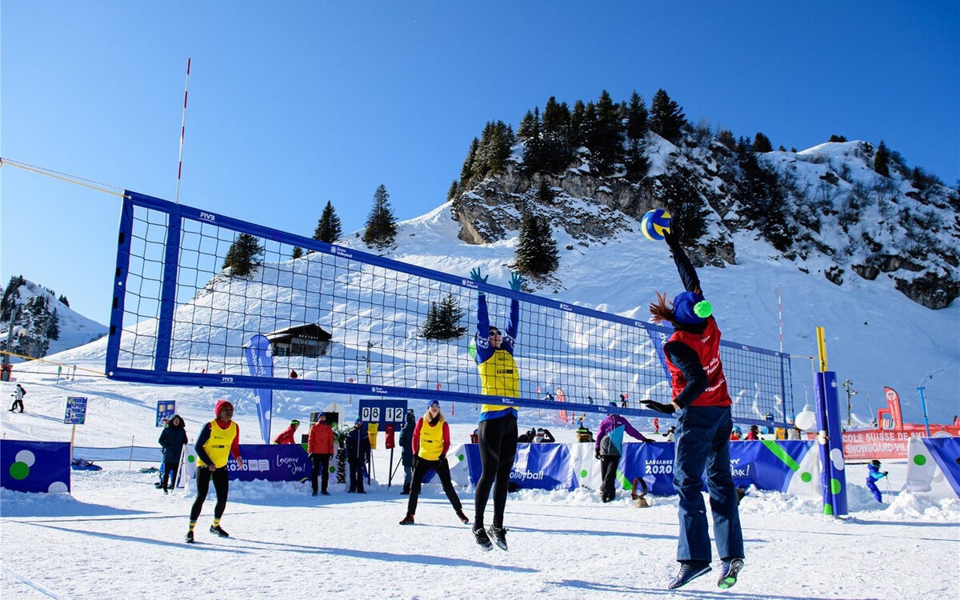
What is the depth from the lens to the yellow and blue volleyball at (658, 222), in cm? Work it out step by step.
Edge pixels: (656, 208), (656, 241)
Actual span across the view ≈ 26.6 cm
Span in the image = 241 - 208 = 33 px
Focal length ≈ 610 px
Depth = focal length × actual span / span in the image = 610 × 26.6 / 33 = 491.7 cm
